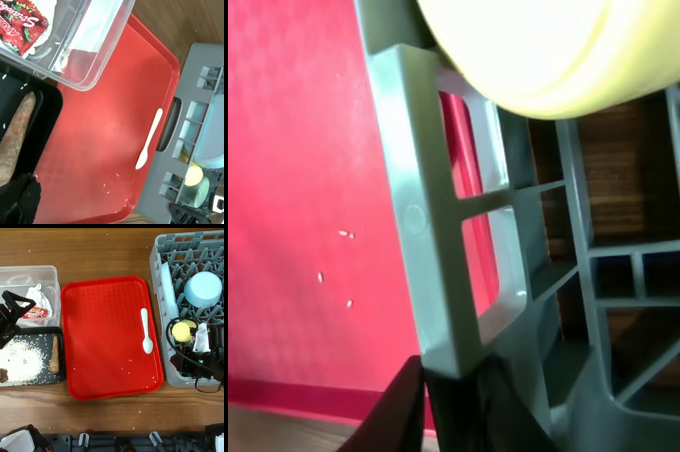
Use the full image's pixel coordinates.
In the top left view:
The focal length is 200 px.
the spoon at (148, 139) lateral offset from jaws (m; count right as positive) ... 0.030
planar fingertip move to the wrapper at (11, 21) (m; count right and up as positive) ... (-0.133, 0.066)
lateral move to align with the stick at (10, 143) (m; positive means right) ... -0.154
the wrapper at (11, 21) ahead of fingertips along the approach axis (m) ... 0.165
TCP to the stick at (10, 143) along tool axis (m) ... 0.133
